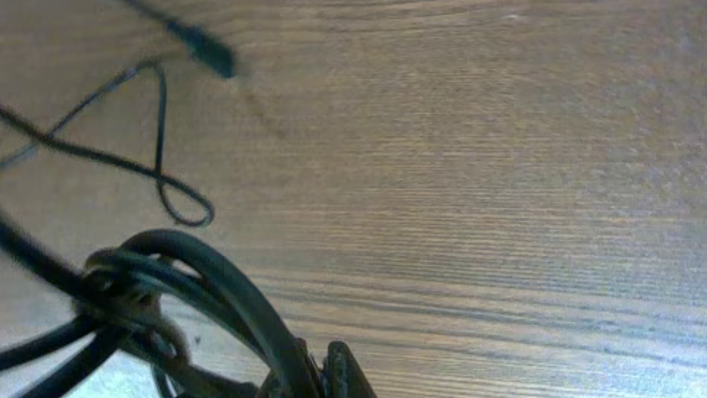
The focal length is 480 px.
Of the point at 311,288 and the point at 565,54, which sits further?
the point at 311,288

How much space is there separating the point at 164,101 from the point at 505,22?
196mm

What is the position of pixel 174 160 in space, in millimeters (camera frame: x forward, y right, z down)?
(279, -108, -23)

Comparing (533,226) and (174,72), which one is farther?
(174,72)

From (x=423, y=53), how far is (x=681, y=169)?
0.439ft

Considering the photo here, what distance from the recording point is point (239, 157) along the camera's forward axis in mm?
271

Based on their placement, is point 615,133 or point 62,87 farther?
point 62,87

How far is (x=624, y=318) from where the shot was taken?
0.781 ft

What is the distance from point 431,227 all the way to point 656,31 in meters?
0.141

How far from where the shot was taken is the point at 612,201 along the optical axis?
23.7 cm

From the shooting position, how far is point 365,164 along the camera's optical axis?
0.258m

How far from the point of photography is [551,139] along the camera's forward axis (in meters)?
0.241

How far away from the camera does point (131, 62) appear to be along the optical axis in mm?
282

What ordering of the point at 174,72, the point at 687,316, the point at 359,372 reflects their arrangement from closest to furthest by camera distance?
1. the point at 359,372
2. the point at 687,316
3. the point at 174,72

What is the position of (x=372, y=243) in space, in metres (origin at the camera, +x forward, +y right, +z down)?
(0.259, 0.010, 0.024)

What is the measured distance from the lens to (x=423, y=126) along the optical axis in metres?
0.252

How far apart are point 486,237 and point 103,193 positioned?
0.756 ft

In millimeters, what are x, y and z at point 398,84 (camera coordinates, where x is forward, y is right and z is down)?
(253, 24, -61)

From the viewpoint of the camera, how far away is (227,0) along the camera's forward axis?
269mm

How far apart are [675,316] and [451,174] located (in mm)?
123

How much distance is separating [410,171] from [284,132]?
0.074 meters

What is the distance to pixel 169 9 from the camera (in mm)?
276

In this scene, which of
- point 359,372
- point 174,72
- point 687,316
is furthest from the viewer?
point 174,72
